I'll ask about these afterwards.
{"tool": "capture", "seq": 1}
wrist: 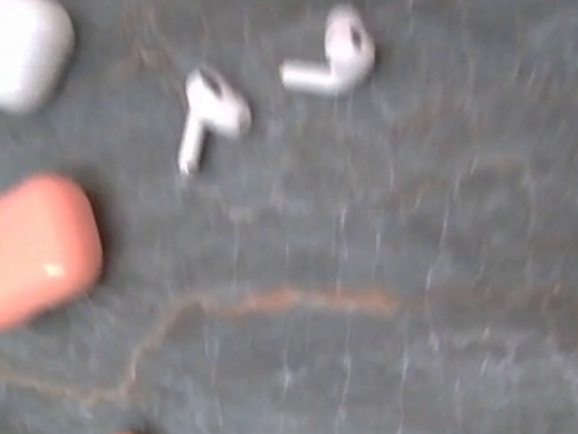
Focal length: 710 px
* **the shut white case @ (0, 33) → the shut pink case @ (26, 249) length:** 3.2 in
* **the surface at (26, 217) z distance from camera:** 10.2 in
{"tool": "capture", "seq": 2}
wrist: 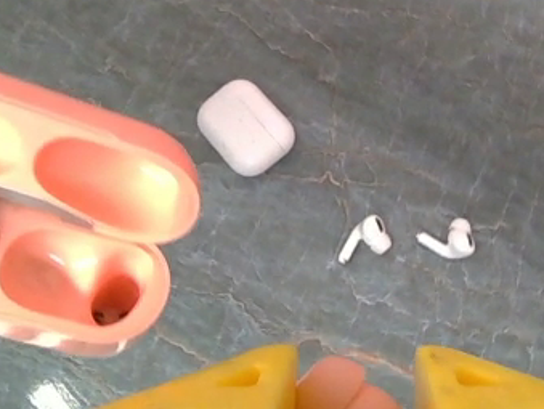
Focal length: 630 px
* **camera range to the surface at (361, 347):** 13.8 in
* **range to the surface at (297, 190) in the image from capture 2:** 15.1 in
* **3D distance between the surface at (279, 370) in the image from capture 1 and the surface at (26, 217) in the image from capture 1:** 4.2 in
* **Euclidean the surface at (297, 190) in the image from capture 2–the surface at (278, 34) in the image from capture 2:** 4.4 in
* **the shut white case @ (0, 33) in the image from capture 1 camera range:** 11.0 in
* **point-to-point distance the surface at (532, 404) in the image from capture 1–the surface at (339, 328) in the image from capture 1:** 2.5 in
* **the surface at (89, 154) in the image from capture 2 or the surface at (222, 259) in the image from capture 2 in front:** The surface at (89, 154) in the image from capture 2
